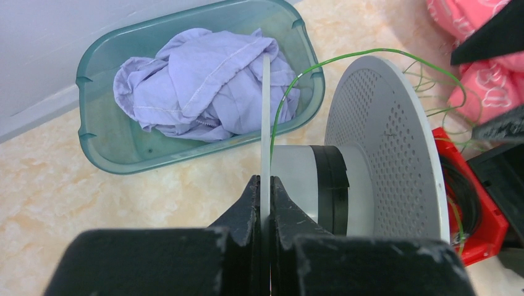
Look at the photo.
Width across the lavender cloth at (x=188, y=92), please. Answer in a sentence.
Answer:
The real width of the lavender cloth at (x=188, y=92) is roughly 27.7 cm.
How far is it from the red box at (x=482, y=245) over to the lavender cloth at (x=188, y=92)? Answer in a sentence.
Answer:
In the real scene, the red box at (x=482, y=245) and the lavender cloth at (x=188, y=92) are separated by 45.2 cm, point to point.
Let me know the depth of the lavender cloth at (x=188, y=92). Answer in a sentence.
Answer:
Measured from the camera, the lavender cloth at (x=188, y=92) is 39.2 cm away.
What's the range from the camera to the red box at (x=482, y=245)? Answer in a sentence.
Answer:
The red box at (x=482, y=245) appears at a camera distance of 34.4 cm.
